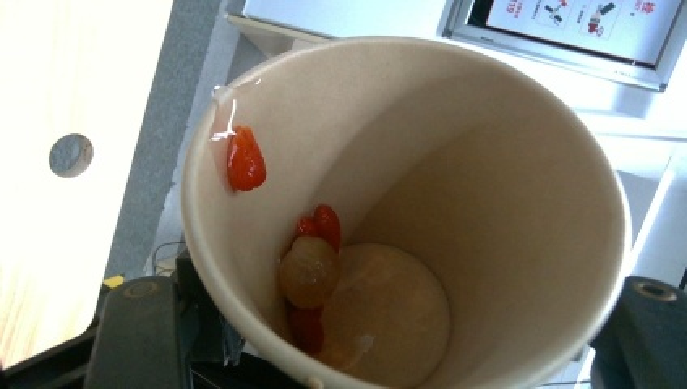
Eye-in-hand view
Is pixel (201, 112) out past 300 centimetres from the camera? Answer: no
